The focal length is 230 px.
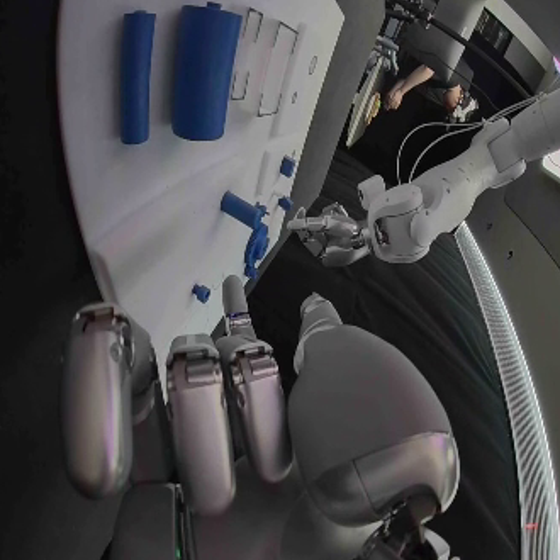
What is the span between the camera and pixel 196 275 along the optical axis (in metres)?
0.214

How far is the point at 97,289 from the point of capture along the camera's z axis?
12.2cm

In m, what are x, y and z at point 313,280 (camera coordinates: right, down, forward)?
(0.171, 0.003, 1.182)

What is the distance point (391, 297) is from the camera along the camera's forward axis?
1.319m

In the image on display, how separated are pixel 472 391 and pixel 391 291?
30.05 inches

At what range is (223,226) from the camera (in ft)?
0.760

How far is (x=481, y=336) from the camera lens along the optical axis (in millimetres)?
1403

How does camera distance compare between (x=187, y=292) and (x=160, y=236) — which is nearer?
(x=160, y=236)

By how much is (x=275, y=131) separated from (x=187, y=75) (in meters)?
0.184

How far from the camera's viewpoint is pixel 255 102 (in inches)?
6.80

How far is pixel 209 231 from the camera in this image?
0.207m

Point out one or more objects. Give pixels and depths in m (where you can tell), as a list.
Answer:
- cylinder (207, 70): 0.100 m
- peg (240, 211): 0.204 m
- bar (136, 75)
- board (121, 211): 0.117 m

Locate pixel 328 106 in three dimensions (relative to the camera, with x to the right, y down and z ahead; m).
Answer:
(0.104, -0.323, 0.470)

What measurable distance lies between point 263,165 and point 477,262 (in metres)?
2.882

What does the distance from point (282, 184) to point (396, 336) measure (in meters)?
1.045

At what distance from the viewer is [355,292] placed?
1243 mm

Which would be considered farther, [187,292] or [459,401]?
[459,401]

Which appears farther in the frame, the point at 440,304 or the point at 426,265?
the point at 426,265
